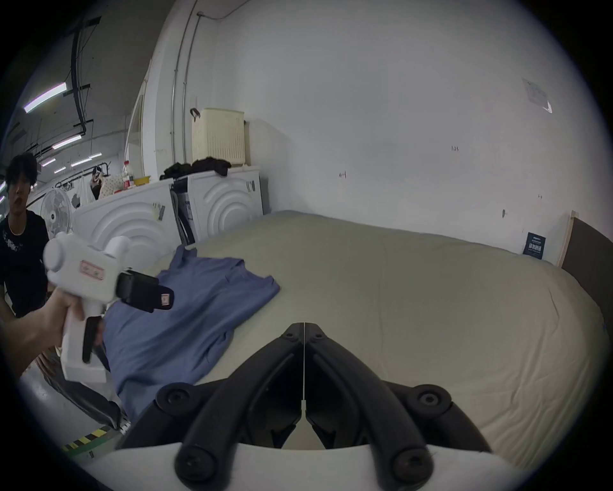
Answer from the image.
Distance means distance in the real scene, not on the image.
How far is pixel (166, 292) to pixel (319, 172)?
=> 107.8 centimetres
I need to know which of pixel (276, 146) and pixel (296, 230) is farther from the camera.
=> Pixel (276, 146)
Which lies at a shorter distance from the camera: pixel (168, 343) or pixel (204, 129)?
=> Pixel (168, 343)
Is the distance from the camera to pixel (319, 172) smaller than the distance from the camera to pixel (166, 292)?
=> No
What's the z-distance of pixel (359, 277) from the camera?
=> 47.8 centimetres
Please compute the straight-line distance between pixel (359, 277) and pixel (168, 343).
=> 49.0 centimetres
